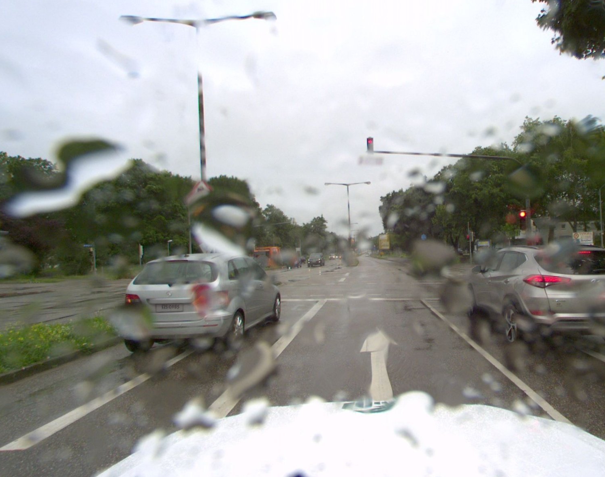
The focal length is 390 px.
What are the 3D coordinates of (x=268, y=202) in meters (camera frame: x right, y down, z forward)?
(-1.10, -1.33, 15.38)

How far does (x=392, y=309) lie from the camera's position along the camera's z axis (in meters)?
10.6

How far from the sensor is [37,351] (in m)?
6.38

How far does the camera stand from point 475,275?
26.7 feet

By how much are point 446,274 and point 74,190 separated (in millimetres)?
72992

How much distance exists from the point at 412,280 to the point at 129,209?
5249 cm

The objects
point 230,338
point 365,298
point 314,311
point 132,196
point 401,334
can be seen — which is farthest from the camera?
point 132,196

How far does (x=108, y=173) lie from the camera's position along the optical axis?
6350 cm

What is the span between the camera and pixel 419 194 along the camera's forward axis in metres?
53.2

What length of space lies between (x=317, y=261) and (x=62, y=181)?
53.4 meters

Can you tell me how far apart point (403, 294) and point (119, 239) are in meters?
56.4

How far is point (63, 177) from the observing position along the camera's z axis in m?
83.2

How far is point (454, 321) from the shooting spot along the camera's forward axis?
26.5 feet

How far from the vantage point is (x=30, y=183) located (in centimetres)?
7385

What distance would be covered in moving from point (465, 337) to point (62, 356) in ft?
21.1

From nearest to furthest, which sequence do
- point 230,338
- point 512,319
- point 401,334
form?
point 512,319
point 230,338
point 401,334

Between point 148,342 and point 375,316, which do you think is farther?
point 375,316

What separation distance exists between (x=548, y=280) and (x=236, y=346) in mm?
4823

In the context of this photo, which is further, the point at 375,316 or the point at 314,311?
the point at 314,311

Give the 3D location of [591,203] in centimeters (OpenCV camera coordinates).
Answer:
(3690, -445, 4454)

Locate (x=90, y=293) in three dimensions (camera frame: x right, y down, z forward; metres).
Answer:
(-3.07, 0.83, 6.52)

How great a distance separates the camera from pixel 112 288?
6.51 meters
